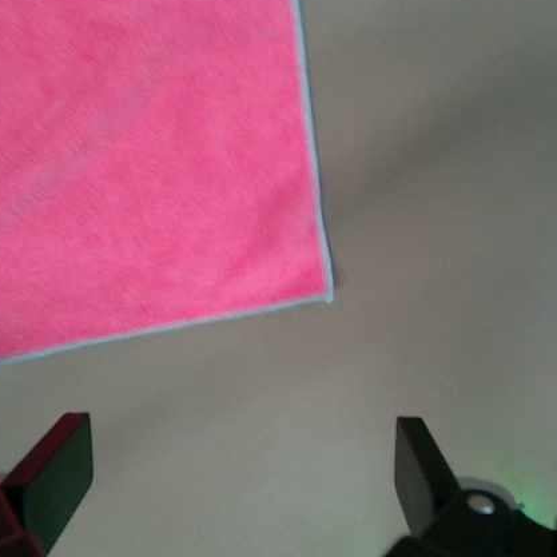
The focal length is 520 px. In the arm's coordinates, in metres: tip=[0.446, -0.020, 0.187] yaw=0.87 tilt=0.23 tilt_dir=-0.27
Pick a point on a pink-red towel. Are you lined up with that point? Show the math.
Pink-red towel: at (102, 112)
Where the gripper would land: (234, 237)
Error right in the image ≈ -0.075 m
Error up in the image ≈ 0.082 m
Image right, in the arm's axes = (cos(yaw), sin(yaw)) = (cos(0.87), sin(0.87)) = (0.645, 0.764)
Image up, in the arm's axes = (-sin(yaw), cos(yaw)) = (-0.764, 0.645)
Move = error right · image right + error up · image up = -0.075 · (0.645, 0.764) + 0.082 · (-0.764, 0.645) = (-0.111, -0.004) m
Target = tip + move = (0.446, -0.020) + (-0.111, -0.004) = (0.335, -0.024) m
Length of the move = √((-0.111)² + (-0.004)²) = 0.111 m
Lined up (within 0.02 m)? 0.111 ≥ 0.02, so no
